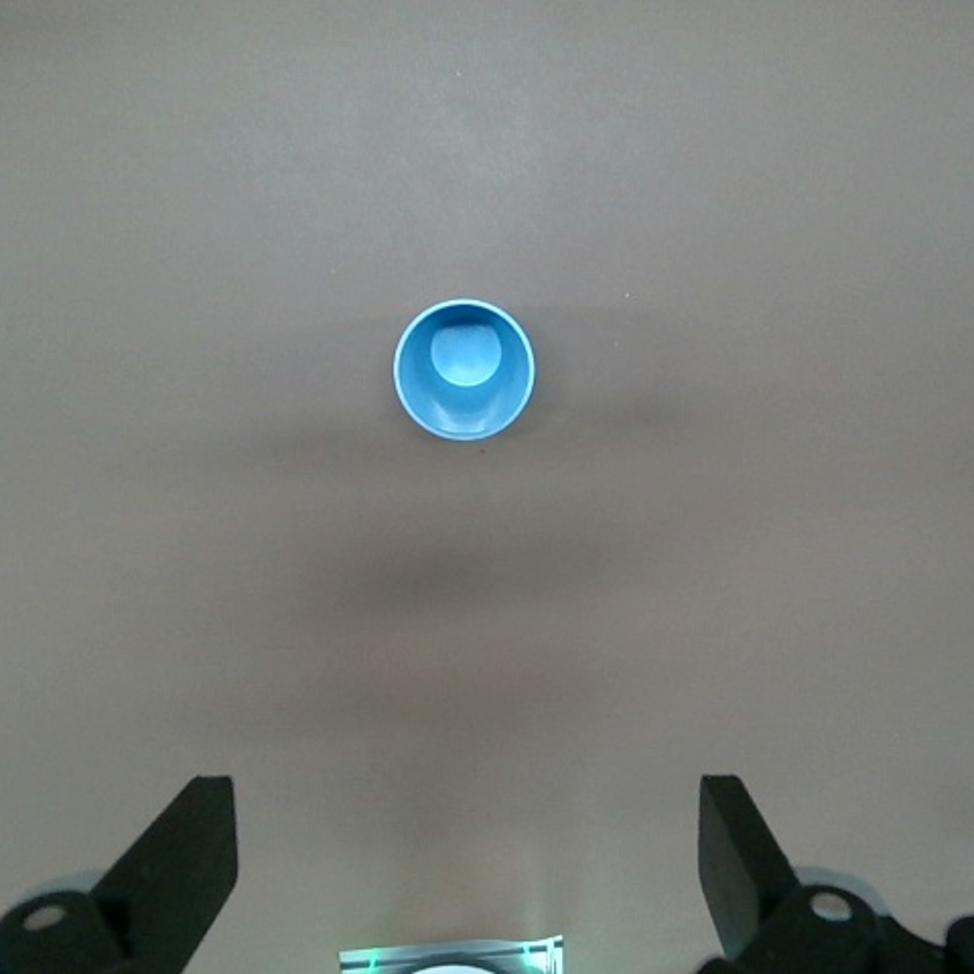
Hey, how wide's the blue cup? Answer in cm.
9.0 centimetres

